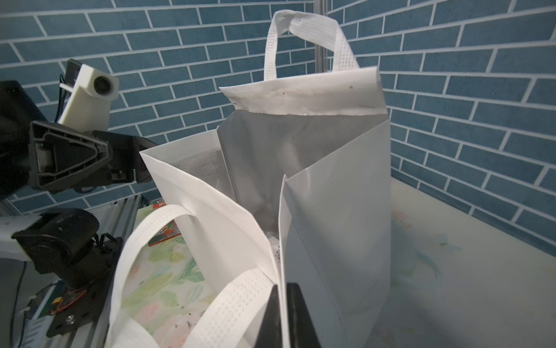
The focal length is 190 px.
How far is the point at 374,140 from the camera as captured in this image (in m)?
0.14

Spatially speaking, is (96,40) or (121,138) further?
(96,40)

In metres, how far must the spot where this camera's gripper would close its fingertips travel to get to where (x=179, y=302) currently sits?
0.34

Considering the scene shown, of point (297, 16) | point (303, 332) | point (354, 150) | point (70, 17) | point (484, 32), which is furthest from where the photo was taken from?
point (70, 17)

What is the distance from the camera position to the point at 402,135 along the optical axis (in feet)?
1.82

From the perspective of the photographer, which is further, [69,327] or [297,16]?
[69,327]

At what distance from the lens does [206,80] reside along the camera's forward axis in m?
0.62

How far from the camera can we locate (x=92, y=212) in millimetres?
607

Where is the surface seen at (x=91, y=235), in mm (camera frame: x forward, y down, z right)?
(369, 96, -359)

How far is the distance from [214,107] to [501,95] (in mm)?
706

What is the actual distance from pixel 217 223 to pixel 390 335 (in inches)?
11.74

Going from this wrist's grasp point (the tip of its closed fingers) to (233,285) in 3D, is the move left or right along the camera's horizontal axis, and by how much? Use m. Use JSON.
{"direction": "left", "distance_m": 0.030}

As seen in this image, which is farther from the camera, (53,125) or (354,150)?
(53,125)

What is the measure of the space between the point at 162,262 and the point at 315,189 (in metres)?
0.44

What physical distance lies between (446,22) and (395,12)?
0.13 metres

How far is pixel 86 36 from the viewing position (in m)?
0.47

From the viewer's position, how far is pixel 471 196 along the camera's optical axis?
448 mm

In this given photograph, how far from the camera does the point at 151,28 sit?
519 mm

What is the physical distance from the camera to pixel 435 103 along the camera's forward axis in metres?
0.46

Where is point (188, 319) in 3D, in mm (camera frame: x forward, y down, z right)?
(320, 212, -151)

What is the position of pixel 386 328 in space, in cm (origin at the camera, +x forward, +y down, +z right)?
(28.4, 20.1, 15.4)

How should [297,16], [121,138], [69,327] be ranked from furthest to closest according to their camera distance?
[69,327]
[121,138]
[297,16]

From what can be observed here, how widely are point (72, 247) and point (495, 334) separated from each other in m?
0.66

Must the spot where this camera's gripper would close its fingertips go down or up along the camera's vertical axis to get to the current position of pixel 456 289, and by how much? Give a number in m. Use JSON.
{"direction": "down", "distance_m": 0.115}

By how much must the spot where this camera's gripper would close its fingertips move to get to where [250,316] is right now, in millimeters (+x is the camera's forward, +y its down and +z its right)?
(19, 24, -19)

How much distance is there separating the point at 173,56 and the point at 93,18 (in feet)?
0.56

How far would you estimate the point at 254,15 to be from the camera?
611 mm
